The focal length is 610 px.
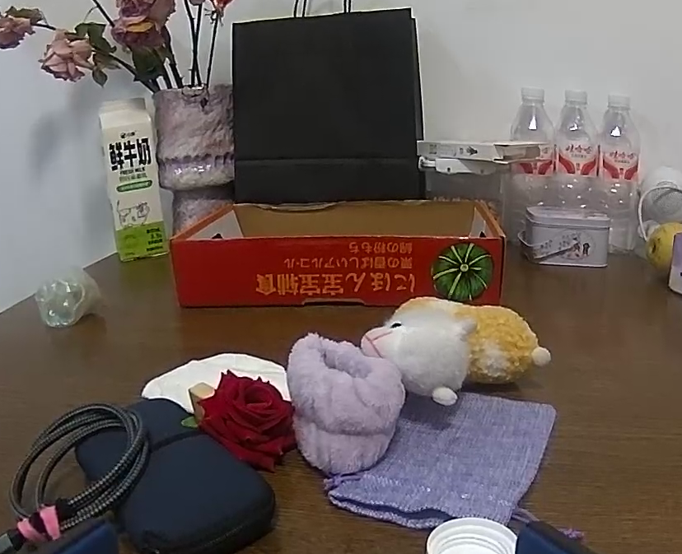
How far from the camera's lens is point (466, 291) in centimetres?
58.1

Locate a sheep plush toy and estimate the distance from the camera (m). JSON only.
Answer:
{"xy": [450, 347], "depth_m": 0.342}

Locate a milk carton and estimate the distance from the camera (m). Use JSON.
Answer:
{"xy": [134, 183], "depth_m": 0.833}

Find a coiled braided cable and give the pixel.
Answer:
(87,463)

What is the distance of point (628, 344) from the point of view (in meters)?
0.492

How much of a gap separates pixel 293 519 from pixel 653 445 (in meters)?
0.225

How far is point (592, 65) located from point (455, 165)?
0.276 metres

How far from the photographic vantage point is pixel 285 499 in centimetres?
30.1

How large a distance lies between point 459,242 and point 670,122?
481 millimetres

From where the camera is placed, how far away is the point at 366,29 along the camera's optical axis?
29.55 inches

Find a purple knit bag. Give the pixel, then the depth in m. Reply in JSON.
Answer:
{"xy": [458, 463], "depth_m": 0.319}

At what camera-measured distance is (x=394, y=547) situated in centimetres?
26.2

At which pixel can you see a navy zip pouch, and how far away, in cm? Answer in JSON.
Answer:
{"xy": [186, 495], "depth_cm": 26.5}

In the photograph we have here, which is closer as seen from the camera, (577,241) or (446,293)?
(446,293)

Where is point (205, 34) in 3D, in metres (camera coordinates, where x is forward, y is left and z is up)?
(0.908, 0.209, 0.394)

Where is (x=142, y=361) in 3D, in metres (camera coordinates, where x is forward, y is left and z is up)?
(0.489, 0.166, -0.068)

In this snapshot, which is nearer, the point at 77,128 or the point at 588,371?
the point at 588,371

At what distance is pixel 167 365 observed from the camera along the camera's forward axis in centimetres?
48.1

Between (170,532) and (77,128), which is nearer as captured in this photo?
(170,532)

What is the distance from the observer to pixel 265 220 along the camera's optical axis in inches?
32.02

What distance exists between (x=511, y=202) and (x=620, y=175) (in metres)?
0.161

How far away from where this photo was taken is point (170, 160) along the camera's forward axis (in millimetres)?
841

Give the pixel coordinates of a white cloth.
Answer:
(194,376)
